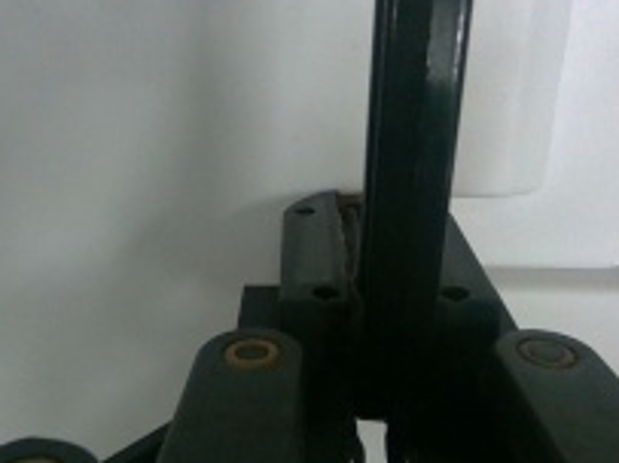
Give me the range from the camera to the spot at pixel (263, 269). [centimetres] -> approx. 13.0 centimeters
camera to the spot at pixel (248, 123) distance pls
[centimetres] -> approx. 12.4 centimeters
Next, the distance between the spot at pixel (248, 123) and the spot at pixel (346, 153). [centimetres] -> approx. 2.1 centimeters
Depth estimate for the spot at pixel (141, 138), please. [centimetres] -> approx. 12.5 centimeters
From the camera's point of view, is the spot at pixel (550, 166) more than 30 centimeters away? Return a boolean. -> false
How far does the spot at pixel (346, 153) lie from the point of view of this shot? [centimetres] -> approx. 11.5 centimeters
Camera-to-spot at pixel (291, 22) range? [centimetres] -> approx. 11.7 centimeters
